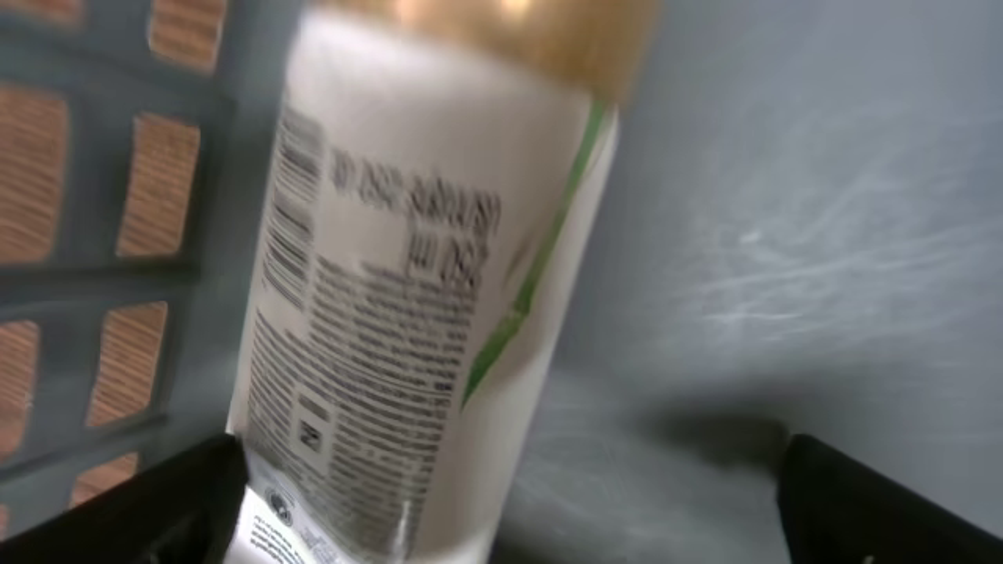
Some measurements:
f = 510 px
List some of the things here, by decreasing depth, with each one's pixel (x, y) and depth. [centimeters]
- gray plastic basket: [104, 66]; 8.4 cm
- white bottle: [441, 168]; 6.6 cm

